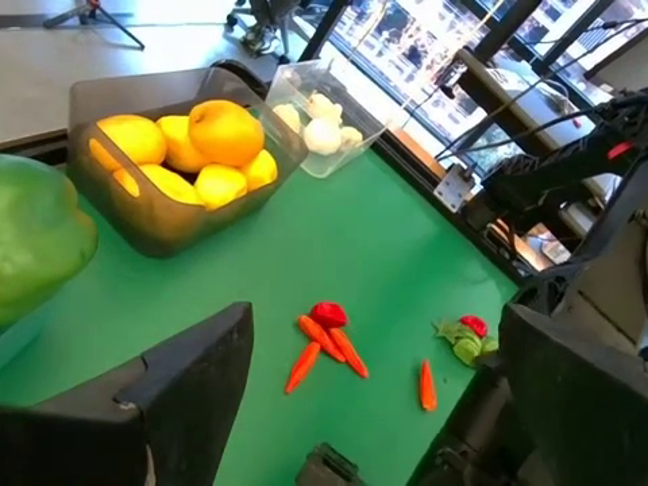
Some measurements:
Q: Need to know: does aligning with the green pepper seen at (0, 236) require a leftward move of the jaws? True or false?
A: True.
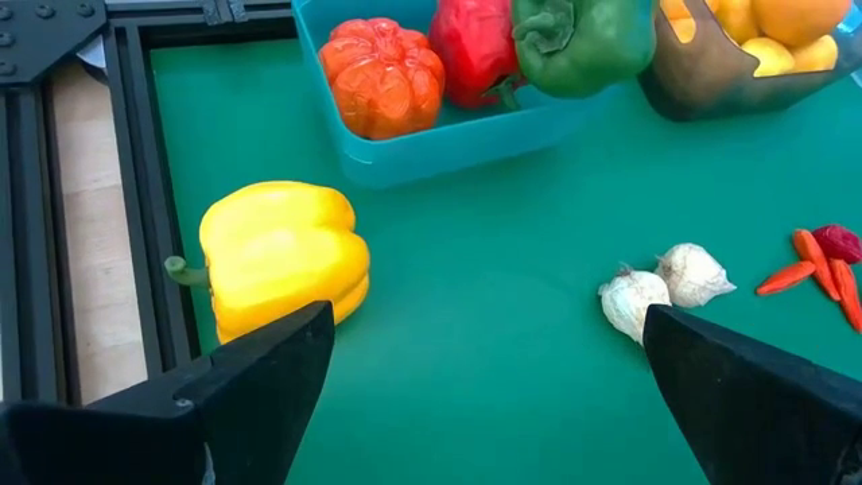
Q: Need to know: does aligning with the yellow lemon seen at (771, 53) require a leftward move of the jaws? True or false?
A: False.
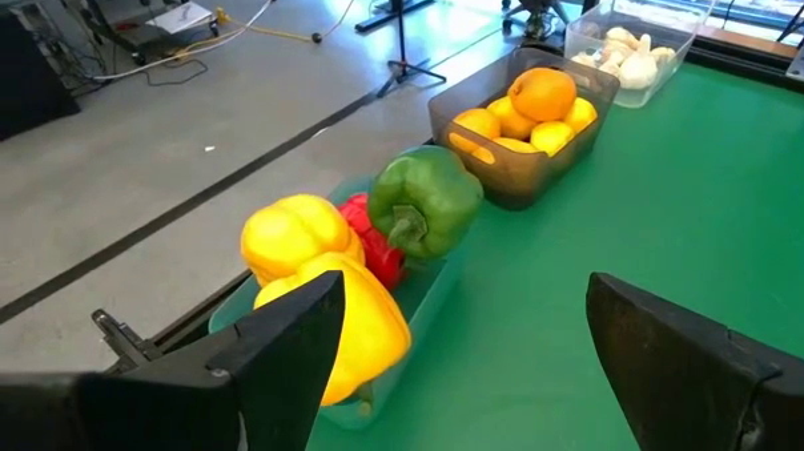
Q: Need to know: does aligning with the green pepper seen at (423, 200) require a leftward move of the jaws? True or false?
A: True.
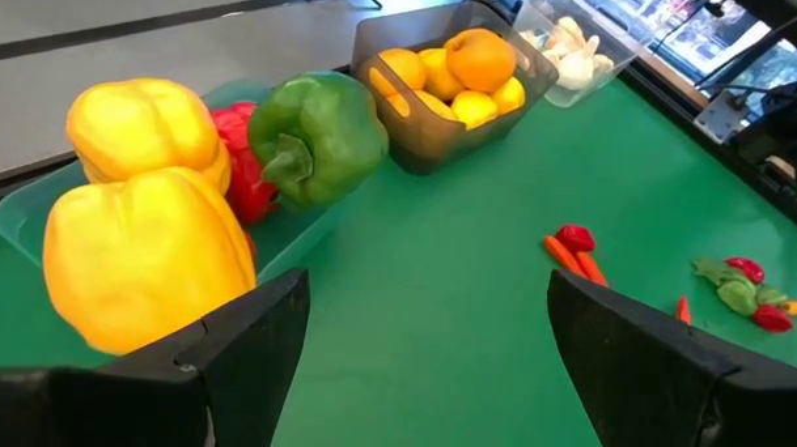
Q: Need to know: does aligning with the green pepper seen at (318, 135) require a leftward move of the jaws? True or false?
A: True.
